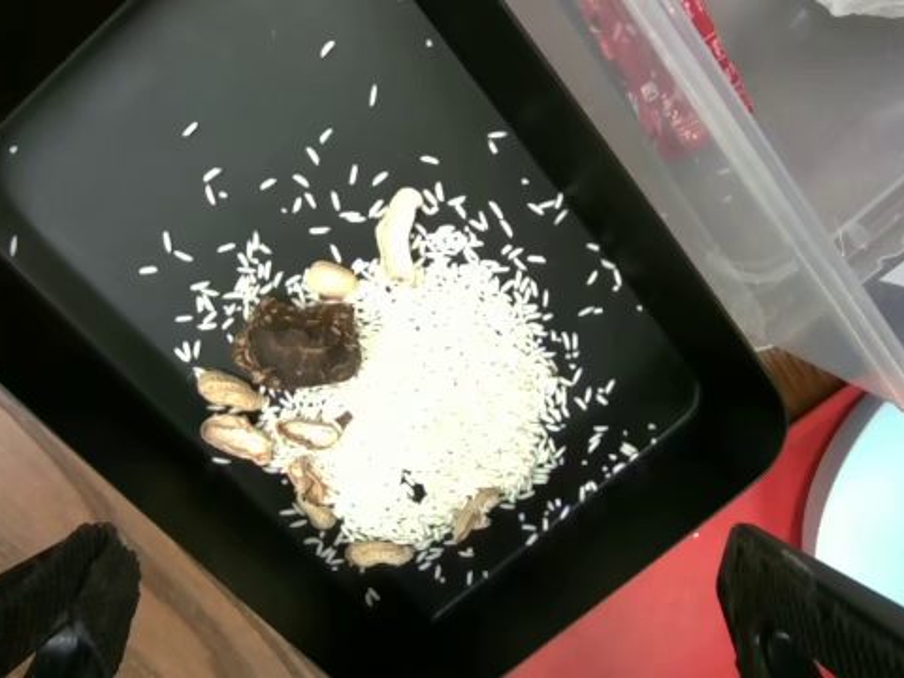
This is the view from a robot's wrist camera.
### I need to know whether the black tray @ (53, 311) is less than 3.9 inches from the hand's fingertips. Reply YES or NO.
NO

